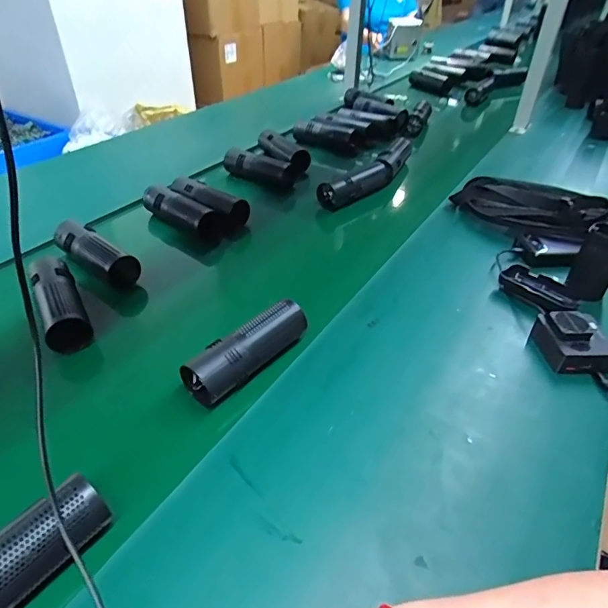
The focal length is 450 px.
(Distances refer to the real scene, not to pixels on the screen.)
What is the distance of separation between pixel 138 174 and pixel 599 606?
82.75 inches

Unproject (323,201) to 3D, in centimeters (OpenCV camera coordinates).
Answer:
(4.0, -21.5, 94.9)

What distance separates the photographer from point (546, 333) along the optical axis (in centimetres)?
56.7

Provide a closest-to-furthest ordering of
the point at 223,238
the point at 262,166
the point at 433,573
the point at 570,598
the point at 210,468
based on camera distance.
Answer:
the point at 570,598, the point at 433,573, the point at 210,468, the point at 223,238, the point at 262,166

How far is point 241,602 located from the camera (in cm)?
35.5

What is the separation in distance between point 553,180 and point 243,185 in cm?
85.1

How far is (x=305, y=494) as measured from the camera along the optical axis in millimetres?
432

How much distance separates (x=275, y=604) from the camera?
35.8 cm

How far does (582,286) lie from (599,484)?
355 millimetres

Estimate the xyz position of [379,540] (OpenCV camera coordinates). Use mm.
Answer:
(66, 207, 395)

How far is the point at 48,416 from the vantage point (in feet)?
1.874

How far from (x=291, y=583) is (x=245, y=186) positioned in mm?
849

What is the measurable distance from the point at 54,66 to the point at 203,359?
1941 mm

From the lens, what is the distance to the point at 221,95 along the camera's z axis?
2498mm

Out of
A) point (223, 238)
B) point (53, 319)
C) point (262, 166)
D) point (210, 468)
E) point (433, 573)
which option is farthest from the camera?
point (262, 166)

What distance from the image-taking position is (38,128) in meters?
1.983

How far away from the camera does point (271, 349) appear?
21.80 inches

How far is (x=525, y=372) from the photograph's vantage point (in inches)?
21.60

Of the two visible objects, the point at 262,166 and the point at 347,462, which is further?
the point at 262,166

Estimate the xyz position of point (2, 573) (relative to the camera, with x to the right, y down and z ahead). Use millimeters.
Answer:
(-223, 200, 335)

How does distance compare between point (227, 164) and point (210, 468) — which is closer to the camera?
point (210, 468)

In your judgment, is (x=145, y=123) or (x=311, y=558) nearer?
(x=311, y=558)

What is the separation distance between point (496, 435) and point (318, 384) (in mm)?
202
